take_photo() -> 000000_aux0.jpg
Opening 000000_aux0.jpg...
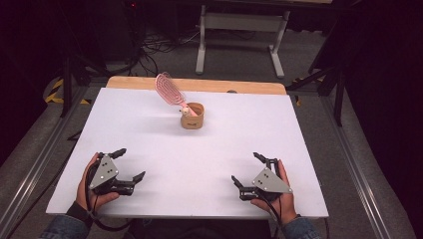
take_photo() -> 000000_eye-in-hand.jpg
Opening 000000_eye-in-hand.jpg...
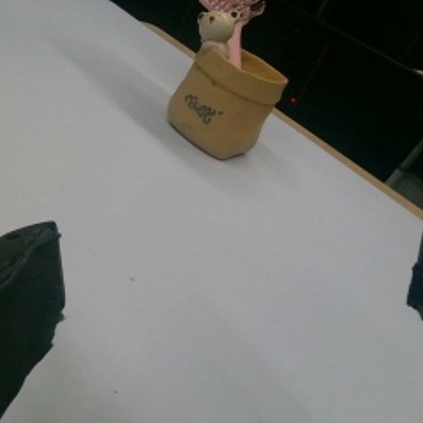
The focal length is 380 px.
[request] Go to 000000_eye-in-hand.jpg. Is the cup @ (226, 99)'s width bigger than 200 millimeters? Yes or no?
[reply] no
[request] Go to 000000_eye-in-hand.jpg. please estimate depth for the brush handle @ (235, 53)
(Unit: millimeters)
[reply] 322 millimeters
